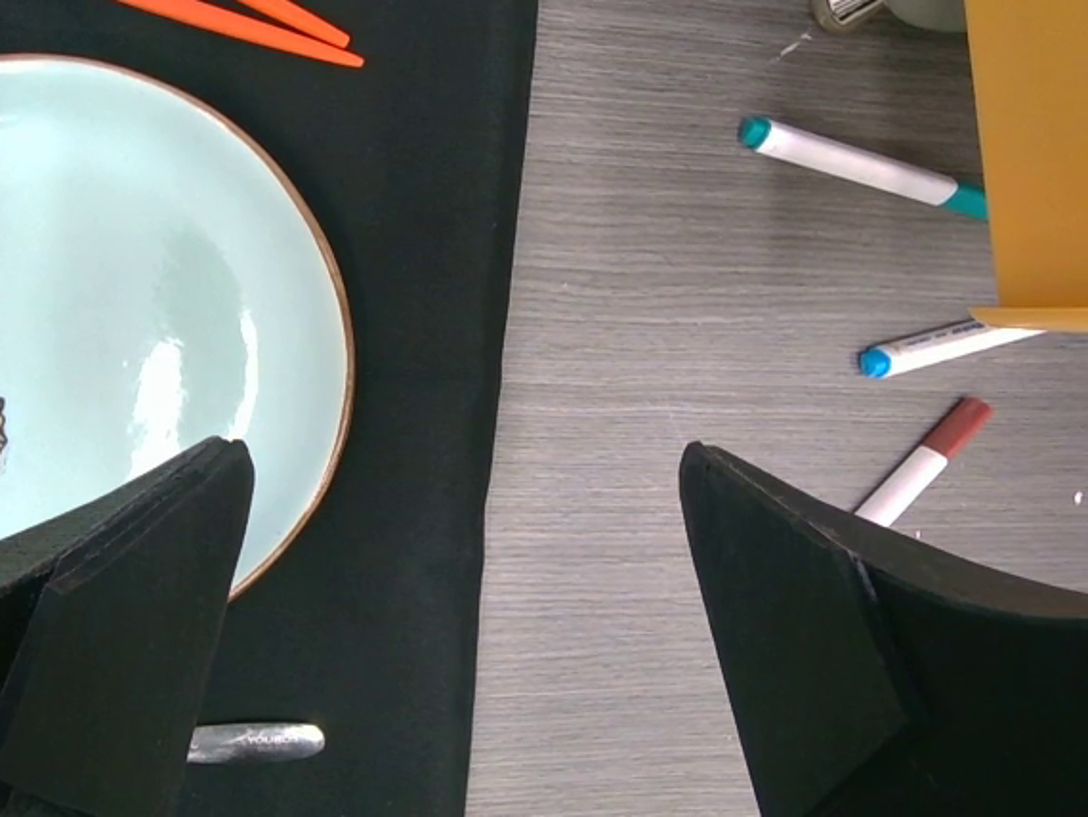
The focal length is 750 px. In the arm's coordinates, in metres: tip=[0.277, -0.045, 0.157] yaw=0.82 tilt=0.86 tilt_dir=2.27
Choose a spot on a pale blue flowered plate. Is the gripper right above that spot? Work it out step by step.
Pale blue flowered plate: pixel (107, 291)
Where the gripper would land: (420, 403)
Gap right in the image ≈ -0.110 m
Gap up in the image ≈ 0.040 m
Image right, in the arm's axes = (cos(yaw), sin(yaw)) = (cos(0.82), sin(0.82)) = (0.682, 0.731)
Image up, in the arm's axes = (-sin(yaw), cos(yaw)) = (-0.731, 0.682)
Move = gap right · image right + gap up · image up = -0.110 · (0.682, 0.731) + 0.040 · (-0.731, 0.682) = (-0.104, -0.053) m
New position = tip + move = (0.277, -0.045) + (-0.104, -0.053) = (0.173, -0.098) m
Distance to move = √((-0.104)² + (-0.053)²) = 0.117 m
Lined up (within 0.02 m)? 0.117 ≥ 0.02, so no
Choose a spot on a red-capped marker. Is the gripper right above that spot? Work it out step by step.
Red-capped marker: pixel (964, 420)
Where the gripper would land: (420, 403)
Gap right in the image ≈ 0.232 m
Gap up in the image ≈ -0.012 m
Image right, in the arm's axes = (cos(yaw), sin(yaw)) = (cos(0.82), sin(0.82)) = (0.682, 0.731)
Image up, in the arm's axes = (-sin(yaw), cos(yaw)) = (-0.731, 0.682)
Move = gap right · image right + gap up · image up = 0.232 · (0.682, 0.731) + (-0.012) · (-0.731, 0.682) = (0.167, 0.161) m
New position = tip + move = (0.277, -0.045) + (0.167, 0.161) = (0.444, 0.116) m
Distance to move = √(0.167² + 0.161²) = 0.232 m
Lined up (within 0.02 m)? 0.232 ≥ 0.02, so no
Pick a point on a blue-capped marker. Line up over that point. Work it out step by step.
Blue-capped marker: pixel (777, 140)
Where the gripper would land: (420, 403)
Gap right in the image ≈ 0.141 m
Gap up in the image ≈ 0.102 m
Image right, in the arm's axes = (cos(yaw), sin(yaw)) = (cos(0.82), sin(0.82)) = (0.682, 0.731)
Image up, in the arm's axes = (-sin(yaw), cos(yaw)) = (-0.731, 0.682)
Move = gap right · image right + gap up · image up = 0.141 · (0.682, 0.731) + 0.102 · (-0.731, 0.682) = (0.022, 0.173) m
New position = tip + move = (0.277, -0.045) + (0.022, 0.173) = (0.299, 0.128) m
Distance to move = √(0.022² + 0.173²) = 0.174 m
Lined up to begin with (within 0.02 m)? 0.174 ≥ 0.02, so no
